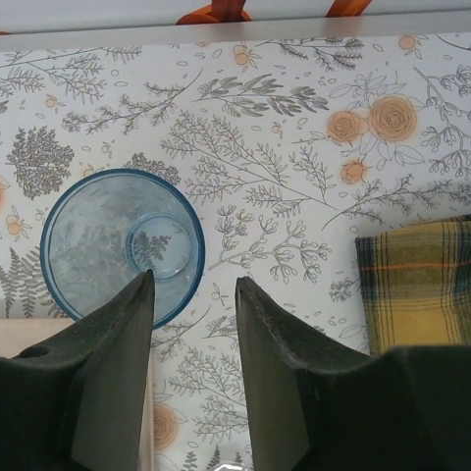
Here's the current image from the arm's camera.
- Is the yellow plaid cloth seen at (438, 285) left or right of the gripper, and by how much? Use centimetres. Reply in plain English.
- The side-to-side move that centers the gripper on the yellow plaid cloth seen at (438, 285) is 17.7 cm to the right.
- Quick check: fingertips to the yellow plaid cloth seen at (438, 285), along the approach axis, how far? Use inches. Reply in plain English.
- In the gripper's forward direction, the gap from the tips to the yellow plaid cloth seen at (438, 285) measures 2.9 in.
